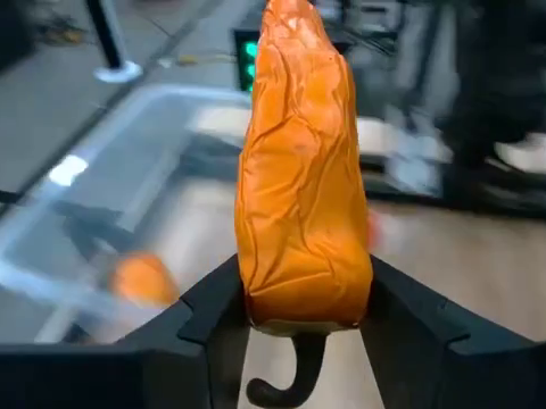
How far to the side of the end effector does the round orange fruit at [139, 278] lie, in inches?
My estimate is 5.2 inches left.

In the wrist cam, what up/down offset separates the end effector's pointing axis from the round orange fruit at [139, 278], in inches?
Just 4.7 inches down.

How far in the gripper's pointing direction does the round orange fruit at [139, 278] lie beyond the fingertips, in inches?
Roughly 7.6 inches.

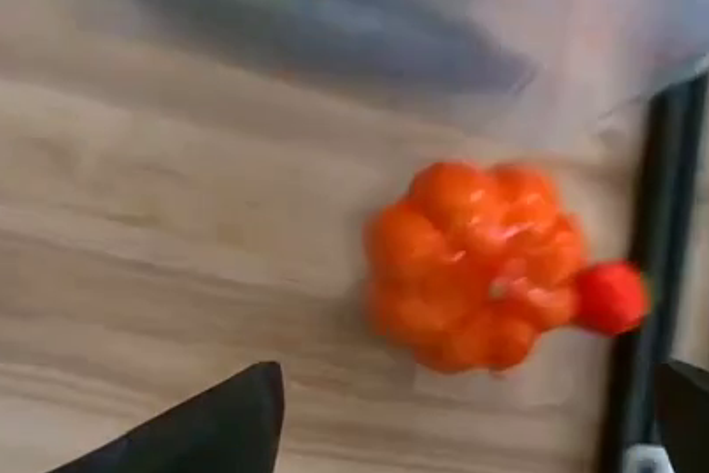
How far in the gripper's pointing direction does the ribbed orange plastic tomato at [478, 263] lie beyond the fingertips, in inches?
Roughly 3.4 inches.

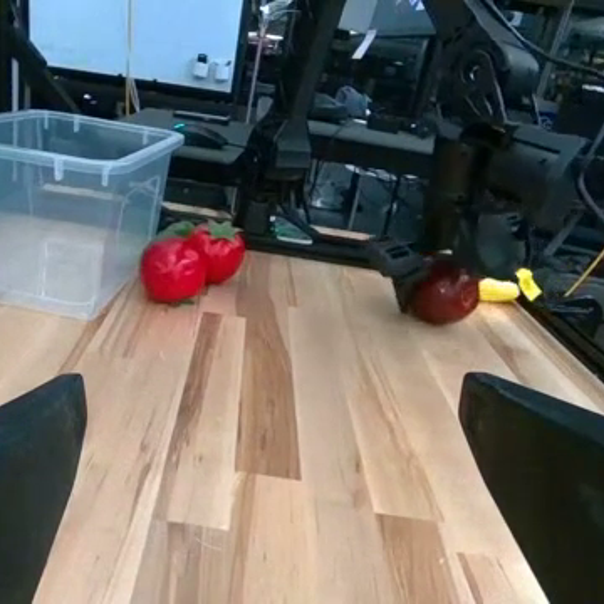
How far in the gripper's pointing direction does the basket at [47, 200] lie beyond the fingertips, in inches?
Roughly 13.8 inches.

